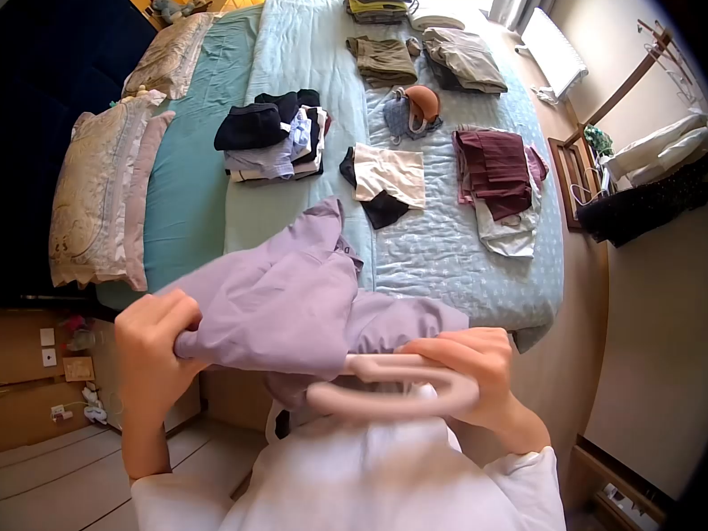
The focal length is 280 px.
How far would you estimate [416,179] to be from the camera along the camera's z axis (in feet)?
2.56

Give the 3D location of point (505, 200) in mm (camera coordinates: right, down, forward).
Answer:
(465, -195, 738)

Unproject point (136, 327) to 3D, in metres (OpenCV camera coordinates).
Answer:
(-0.151, 0.043, 0.146)

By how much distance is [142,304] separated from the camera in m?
0.17

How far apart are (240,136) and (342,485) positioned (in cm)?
80.4

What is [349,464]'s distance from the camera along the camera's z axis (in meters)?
0.24

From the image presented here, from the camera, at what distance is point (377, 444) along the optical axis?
10.11 inches

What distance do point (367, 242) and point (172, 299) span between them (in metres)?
0.63

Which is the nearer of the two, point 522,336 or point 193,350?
point 193,350

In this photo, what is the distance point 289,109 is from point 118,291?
36.41 inches

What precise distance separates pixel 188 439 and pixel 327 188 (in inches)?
53.60

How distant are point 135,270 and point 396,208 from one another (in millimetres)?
900

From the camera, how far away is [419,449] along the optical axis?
234 millimetres

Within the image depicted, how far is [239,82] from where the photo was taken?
88.2cm

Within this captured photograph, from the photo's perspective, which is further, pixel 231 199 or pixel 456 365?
pixel 231 199

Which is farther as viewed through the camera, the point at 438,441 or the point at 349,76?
the point at 349,76

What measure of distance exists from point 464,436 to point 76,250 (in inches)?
43.66

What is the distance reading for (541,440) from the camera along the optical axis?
0.24m

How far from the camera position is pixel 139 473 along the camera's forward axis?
0.613ft

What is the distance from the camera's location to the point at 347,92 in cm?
81.4

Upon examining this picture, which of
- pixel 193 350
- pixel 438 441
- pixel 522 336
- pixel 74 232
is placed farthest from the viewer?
pixel 522 336

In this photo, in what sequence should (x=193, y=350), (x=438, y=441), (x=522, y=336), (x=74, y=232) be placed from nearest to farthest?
(x=193, y=350) < (x=438, y=441) < (x=74, y=232) < (x=522, y=336)

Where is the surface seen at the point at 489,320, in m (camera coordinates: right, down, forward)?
(0.417, 0.163, 0.763)
